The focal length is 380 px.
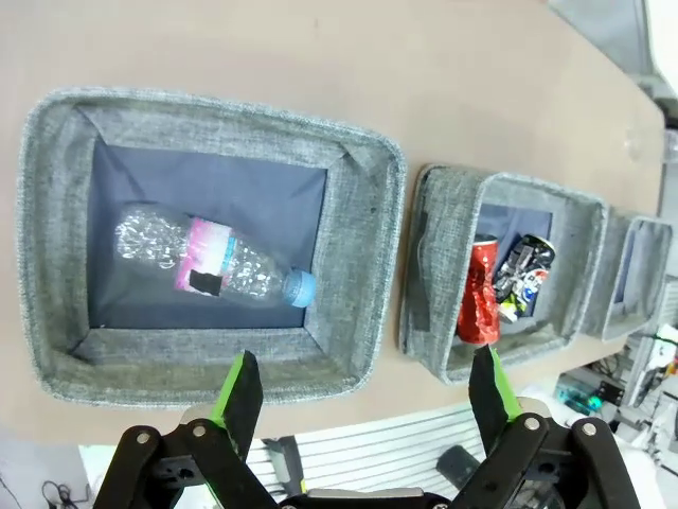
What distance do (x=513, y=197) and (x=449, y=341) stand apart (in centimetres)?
21.9

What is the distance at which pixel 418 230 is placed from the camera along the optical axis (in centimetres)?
38.8

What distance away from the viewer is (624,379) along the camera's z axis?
1.506 m

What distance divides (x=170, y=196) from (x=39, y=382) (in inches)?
7.25

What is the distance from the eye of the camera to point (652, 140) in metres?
0.587

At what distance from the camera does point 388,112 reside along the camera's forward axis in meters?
0.363

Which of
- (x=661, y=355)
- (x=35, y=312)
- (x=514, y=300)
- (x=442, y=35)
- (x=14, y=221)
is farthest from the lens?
(x=661, y=355)

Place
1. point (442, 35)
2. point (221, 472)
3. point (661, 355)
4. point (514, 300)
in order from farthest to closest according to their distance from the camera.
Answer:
point (661, 355), point (514, 300), point (442, 35), point (221, 472)

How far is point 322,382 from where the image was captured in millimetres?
331

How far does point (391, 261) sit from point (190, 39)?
256 mm

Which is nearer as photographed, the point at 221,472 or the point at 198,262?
the point at 221,472

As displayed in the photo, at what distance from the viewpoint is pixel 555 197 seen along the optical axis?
1.571 feet

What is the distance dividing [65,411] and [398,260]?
0.389 m

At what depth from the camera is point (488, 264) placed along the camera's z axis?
0.393m

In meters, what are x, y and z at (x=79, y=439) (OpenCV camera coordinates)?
(-0.276, 0.186, 0.302)

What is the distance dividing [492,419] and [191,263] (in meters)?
0.227

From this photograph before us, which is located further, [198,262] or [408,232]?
[408,232]

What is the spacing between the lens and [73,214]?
25.7cm

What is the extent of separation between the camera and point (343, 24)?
321mm

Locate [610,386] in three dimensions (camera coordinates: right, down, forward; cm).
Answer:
(129.7, 61.0, 148.6)

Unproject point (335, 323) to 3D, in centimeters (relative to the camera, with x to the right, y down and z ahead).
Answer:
(-0.9, 6.2, 37.6)

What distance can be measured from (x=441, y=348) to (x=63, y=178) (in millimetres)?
370

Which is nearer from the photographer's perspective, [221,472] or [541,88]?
[221,472]
